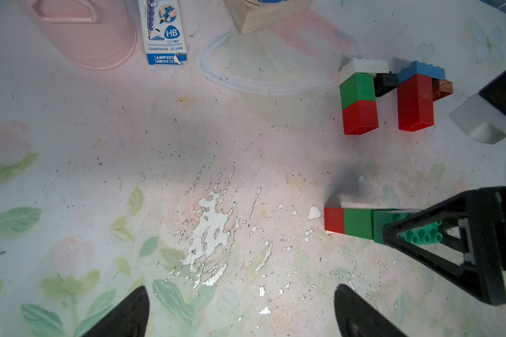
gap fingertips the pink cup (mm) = 247
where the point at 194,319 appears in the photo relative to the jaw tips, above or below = below
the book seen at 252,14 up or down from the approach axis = up
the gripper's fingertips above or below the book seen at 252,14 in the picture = below
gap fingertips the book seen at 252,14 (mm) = 293
